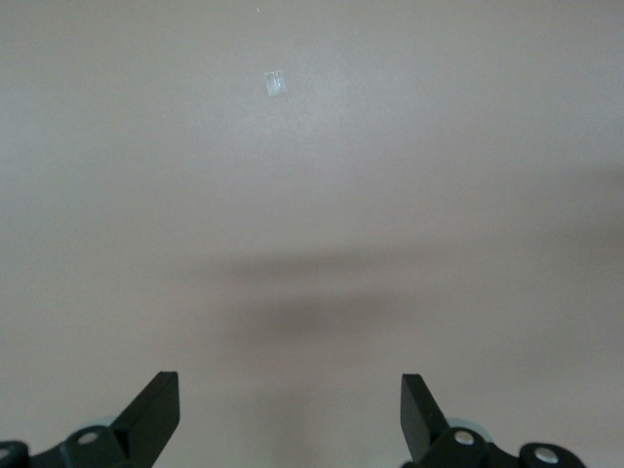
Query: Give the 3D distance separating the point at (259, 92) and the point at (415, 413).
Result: About 46.9 cm.
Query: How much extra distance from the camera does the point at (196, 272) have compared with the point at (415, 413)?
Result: My estimate is 43.1 cm.
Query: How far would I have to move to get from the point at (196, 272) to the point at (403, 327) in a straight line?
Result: roughly 32.0 cm
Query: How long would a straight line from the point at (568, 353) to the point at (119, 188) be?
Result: I get 71.7 cm.
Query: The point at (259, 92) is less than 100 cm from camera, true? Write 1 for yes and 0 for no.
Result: 1
